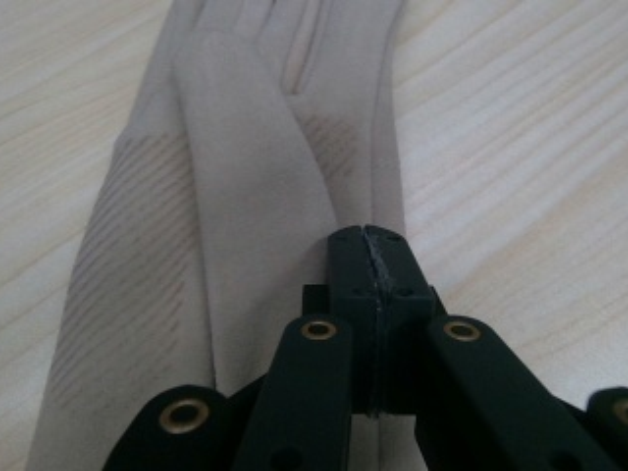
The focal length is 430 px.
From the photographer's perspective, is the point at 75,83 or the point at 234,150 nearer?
the point at 234,150

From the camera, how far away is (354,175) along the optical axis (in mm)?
112

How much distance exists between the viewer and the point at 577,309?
4.35 inches

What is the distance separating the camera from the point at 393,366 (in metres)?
0.078

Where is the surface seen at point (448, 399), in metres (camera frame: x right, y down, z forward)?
(0.020, 0.024, 0.061)

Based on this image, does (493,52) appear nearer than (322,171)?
No

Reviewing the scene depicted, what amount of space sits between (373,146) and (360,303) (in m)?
0.055

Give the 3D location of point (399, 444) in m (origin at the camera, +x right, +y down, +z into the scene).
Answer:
(0.017, 0.042, 0.084)

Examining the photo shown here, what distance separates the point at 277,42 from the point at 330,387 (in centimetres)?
11.6

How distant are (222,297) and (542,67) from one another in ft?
0.420

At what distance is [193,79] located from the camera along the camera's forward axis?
0.415ft

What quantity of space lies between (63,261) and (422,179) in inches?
4.23

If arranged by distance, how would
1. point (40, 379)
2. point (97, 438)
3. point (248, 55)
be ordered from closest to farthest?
point (97, 438), point (40, 379), point (248, 55)

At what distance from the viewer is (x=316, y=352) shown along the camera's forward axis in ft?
0.214

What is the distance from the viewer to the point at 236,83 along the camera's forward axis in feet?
0.409

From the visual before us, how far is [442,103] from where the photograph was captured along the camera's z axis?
13.7cm

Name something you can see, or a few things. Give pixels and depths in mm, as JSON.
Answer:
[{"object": "beige glove", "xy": [254, 197], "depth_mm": 106}]

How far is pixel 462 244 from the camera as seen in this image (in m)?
0.119
